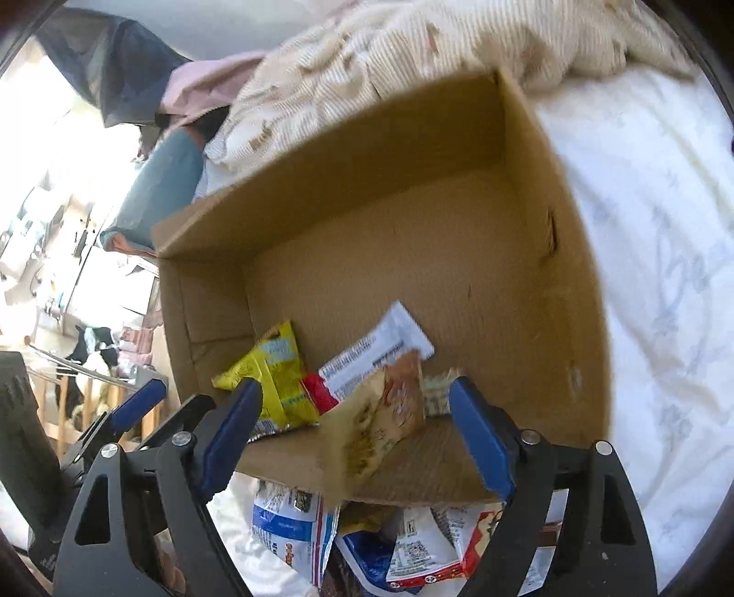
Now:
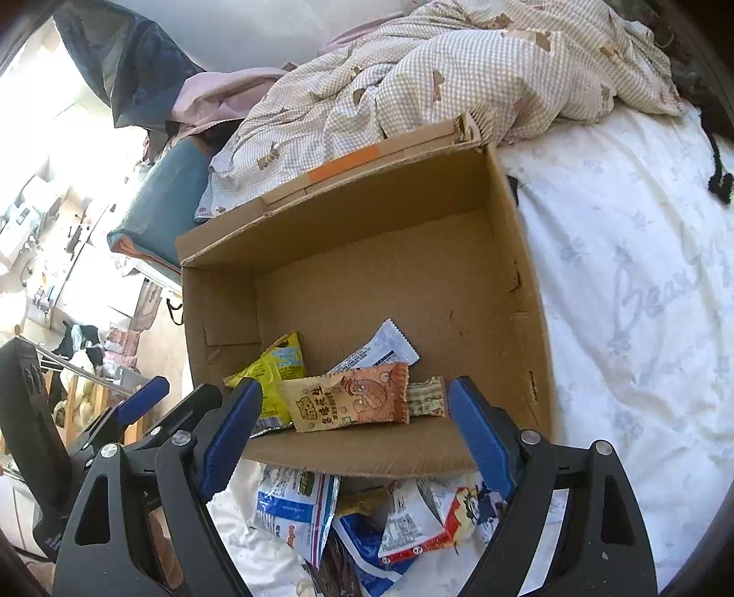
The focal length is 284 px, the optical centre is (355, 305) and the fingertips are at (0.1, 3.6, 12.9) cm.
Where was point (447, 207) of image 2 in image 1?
[458, 160]
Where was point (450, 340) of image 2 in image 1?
[470, 326]
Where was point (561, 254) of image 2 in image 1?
[594, 215]
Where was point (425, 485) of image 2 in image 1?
[440, 511]
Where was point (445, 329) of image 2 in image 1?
[463, 311]
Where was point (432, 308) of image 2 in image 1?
[447, 286]
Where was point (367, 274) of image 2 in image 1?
[368, 249]
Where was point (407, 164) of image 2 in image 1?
[409, 101]
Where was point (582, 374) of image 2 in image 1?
[626, 360]
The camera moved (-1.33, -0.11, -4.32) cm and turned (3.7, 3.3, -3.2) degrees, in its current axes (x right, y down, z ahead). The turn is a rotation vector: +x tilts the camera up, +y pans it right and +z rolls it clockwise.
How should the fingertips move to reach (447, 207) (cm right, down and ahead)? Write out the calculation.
Match in image 1: (458, 160)
Lens distortion: too large to triangulate
Depth by eye ≈ 21.7 cm
Right of the camera ≈ 7.7 cm
Down from the camera ≈ -8.1 cm
From the fingertips = (right, down, depth) - fingertips = (7.7, -8.1, 21.7) - (0.1, 3.6, 12.9) = (7.6, -11.7, 8.8) cm
Between the fingers? no
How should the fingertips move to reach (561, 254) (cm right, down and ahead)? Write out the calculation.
Match in image 1: (594, 215)
Lens distortion: too large to triangulate
Depth by eye ≈ 21.4 cm
Right of the camera ≈ 19.7 cm
Down from the camera ≈ -4.9 cm
From the fingertips = (right, down, depth) - fingertips = (19.7, -4.9, 21.4) - (0.1, 3.6, 12.9) = (19.6, -8.5, 8.5) cm
Between the fingers? no
